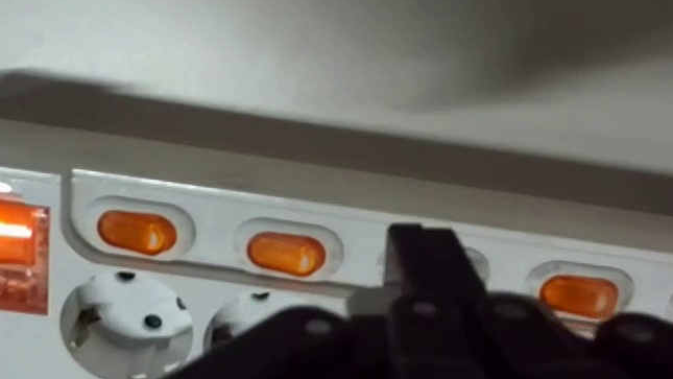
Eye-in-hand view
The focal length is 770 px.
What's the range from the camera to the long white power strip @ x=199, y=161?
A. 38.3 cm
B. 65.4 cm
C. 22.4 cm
C
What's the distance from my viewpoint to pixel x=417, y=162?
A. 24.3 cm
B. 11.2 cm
A
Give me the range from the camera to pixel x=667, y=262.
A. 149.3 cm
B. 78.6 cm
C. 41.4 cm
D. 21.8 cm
D
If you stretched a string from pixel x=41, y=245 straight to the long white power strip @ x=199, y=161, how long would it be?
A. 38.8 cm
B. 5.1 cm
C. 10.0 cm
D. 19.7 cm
B
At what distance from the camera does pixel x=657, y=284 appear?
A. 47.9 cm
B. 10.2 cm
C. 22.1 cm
C
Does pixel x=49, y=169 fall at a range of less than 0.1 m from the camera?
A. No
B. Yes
A
